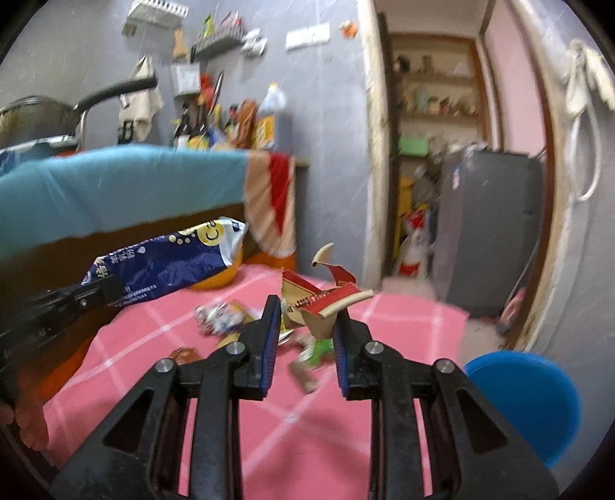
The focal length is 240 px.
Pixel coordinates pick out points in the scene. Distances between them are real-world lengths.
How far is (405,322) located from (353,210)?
503 mm

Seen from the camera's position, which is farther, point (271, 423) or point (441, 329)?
point (441, 329)

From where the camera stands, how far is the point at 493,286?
87.9cm

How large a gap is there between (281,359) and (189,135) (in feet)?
2.573

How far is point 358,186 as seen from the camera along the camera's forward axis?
0.717 metres

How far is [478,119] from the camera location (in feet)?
4.352

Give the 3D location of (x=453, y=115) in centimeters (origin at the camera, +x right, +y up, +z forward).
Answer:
(121.9, 104.7, 141.7)

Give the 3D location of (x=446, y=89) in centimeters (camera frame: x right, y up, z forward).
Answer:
(122.0, 132.4, 140.5)

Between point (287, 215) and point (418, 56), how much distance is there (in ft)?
6.596

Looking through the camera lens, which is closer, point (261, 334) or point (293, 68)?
point (261, 334)

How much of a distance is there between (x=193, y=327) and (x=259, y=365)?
0.260 meters

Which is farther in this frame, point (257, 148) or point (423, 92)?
point (423, 92)

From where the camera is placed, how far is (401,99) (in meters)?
1.560

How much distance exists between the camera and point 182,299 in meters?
0.333

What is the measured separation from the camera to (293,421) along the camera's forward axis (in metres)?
0.157

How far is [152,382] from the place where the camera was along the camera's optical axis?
2.08 inches

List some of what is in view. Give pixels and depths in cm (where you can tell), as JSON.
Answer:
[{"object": "blue bucket", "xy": [526, 399]}, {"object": "torn red-and-tan cardboard wrapper", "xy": [320, 303], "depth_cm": 9.2}, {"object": "pink checked tablecloth", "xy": [308, 435], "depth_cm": 14.3}]

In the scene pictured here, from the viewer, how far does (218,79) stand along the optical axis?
814 mm
